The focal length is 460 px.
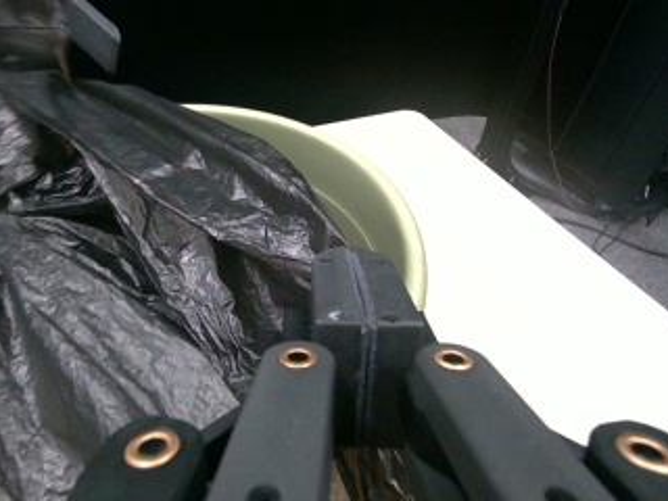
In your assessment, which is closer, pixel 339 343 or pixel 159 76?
pixel 339 343

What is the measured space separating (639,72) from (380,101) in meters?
0.729

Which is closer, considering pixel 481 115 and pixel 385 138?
pixel 385 138

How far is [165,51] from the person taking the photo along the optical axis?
1110 millimetres

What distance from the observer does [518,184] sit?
5.538ft

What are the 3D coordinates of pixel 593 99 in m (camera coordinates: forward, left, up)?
(1.446, -0.796, 0.466)

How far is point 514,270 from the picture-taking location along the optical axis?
45.9cm

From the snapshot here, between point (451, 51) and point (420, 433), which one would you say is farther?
point (451, 51)

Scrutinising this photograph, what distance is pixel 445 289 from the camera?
1.422 feet

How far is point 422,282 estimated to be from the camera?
170 mm

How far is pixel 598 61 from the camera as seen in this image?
4.563 feet

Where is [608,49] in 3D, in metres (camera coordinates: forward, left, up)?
(1.360, -0.790, 0.582)

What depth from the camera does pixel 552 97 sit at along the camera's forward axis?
5.002ft

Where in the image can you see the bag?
[69, 314]

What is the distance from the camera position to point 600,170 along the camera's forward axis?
1.549 m

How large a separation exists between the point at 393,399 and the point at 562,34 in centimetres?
163.9

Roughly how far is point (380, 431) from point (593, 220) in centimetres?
179.7

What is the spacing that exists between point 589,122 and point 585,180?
0.669 ft
